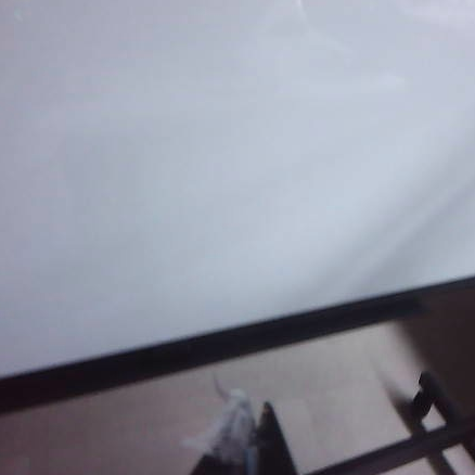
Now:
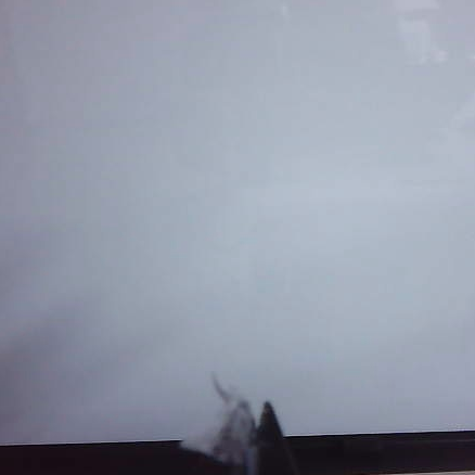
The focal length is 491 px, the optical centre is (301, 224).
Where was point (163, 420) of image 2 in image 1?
out of view
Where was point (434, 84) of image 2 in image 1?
[189, 15]
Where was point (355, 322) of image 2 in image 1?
[148, 248]
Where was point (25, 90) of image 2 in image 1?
out of view
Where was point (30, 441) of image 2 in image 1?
out of view
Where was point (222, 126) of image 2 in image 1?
out of view
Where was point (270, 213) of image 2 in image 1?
[36, 153]
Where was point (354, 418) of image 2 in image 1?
[162, 330]
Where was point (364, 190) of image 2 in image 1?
[136, 124]
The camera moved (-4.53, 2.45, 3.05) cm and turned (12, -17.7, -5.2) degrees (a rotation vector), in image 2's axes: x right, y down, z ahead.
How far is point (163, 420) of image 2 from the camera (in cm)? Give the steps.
Same point in image 1: out of view, so can't triangulate
Depth by eye: about 41.0 cm
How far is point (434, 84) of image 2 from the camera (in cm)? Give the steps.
Same point in image 1: (189, 15)
Lens distortion: small
With the camera's turn undone = (189, 15) rotated by (-12, 17.7, 5.2) degrees = (359, 129)
Shift in x = 359 - 434 = -75 px
Pixels from centre = 359 - 301 = 58 px
Depth = (focal length * move right - pixels from centre * move ahead) / shift = (491 * (-4.53) - 58 * 3.05) / (-75) = (-2224.23 - 176.9) / (-75) = -2401.13 / (-75) = 32.0 cm
